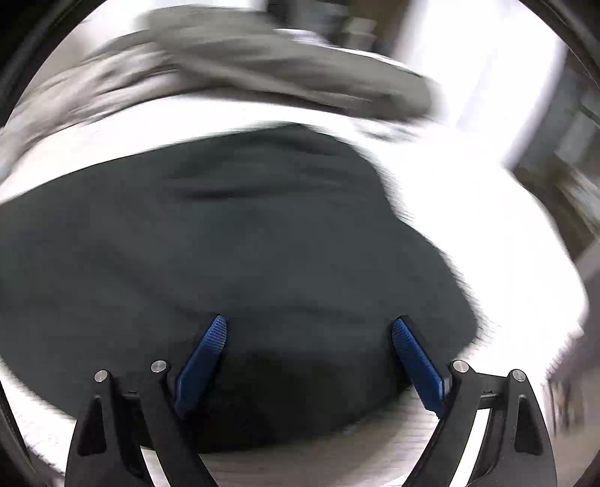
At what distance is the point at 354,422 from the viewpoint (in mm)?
92

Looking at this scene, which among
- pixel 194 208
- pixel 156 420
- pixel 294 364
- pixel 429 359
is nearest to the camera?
pixel 156 420

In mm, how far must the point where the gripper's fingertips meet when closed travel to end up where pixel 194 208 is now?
112

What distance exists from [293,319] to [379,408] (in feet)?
0.227

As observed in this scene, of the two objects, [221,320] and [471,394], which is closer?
[471,394]

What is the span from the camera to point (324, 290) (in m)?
0.129

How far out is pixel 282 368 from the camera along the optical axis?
0.342 feet

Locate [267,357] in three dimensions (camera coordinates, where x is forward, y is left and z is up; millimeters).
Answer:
(106, 19, -52)

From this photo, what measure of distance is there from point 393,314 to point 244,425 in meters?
0.103

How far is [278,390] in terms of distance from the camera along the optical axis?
0.098 m

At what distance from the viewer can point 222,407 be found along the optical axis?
0.292 ft

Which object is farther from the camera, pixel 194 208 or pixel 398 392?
pixel 194 208

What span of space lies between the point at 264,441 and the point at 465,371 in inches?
3.77

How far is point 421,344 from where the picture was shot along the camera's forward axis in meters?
0.086

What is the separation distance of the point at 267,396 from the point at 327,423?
0.110ft

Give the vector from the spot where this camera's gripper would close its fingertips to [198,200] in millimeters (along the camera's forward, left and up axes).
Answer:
(27, 82, 78)

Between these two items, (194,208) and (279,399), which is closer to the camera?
(279,399)

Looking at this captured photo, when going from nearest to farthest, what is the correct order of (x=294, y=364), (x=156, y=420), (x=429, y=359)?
(x=156, y=420) < (x=429, y=359) < (x=294, y=364)

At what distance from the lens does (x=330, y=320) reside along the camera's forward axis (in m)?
0.120

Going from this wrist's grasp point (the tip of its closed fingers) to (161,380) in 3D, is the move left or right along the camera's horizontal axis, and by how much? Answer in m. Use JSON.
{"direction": "left", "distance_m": 0.052}

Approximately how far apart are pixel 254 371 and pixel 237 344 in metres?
0.017

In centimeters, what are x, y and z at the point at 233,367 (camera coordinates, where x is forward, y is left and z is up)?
(10.1, 3.7, -5.6)

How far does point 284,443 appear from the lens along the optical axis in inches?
3.27

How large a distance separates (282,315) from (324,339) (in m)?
0.026

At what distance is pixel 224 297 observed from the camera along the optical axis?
0.121 meters

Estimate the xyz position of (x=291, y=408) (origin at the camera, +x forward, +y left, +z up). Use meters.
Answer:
(0.094, 0.007, -0.075)

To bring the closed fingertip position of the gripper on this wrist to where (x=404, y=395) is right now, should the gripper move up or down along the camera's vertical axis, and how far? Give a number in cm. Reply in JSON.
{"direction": "down", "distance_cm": 4.1}
